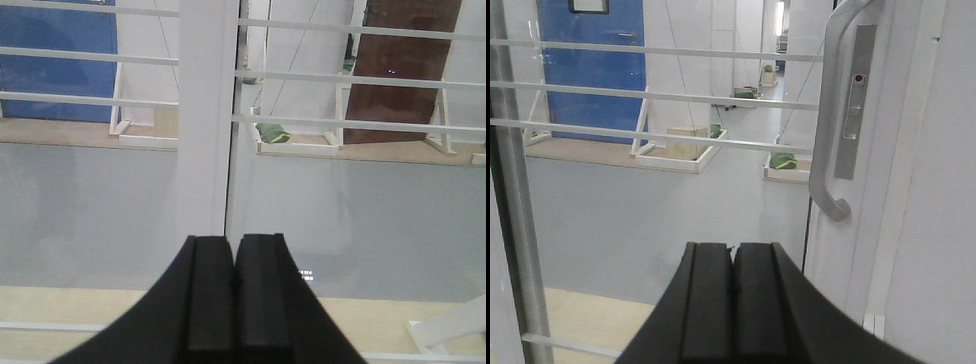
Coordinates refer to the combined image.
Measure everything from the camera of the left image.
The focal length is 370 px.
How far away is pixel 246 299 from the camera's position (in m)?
0.084

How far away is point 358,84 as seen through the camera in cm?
55.0

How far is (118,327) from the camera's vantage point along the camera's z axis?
0.242 feet

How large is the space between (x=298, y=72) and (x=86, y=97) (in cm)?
31.6

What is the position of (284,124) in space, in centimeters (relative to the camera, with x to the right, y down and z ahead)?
(7.6, -6.4, 56.0)

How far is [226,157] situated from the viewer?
53.6 centimetres

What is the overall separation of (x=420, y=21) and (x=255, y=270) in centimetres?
55.9

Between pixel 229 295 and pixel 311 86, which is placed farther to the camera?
pixel 311 86

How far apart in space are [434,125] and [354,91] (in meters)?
0.124

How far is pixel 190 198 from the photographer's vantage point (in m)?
0.557

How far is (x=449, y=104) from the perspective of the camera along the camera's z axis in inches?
21.45

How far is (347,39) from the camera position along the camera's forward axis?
54.9 cm

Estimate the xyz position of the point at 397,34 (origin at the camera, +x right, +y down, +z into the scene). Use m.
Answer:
(0.231, -0.187, 0.535)

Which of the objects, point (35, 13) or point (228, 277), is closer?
point (228, 277)

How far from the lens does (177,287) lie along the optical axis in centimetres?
8.8

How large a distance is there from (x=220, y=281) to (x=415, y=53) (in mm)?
566

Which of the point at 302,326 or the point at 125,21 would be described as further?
the point at 125,21
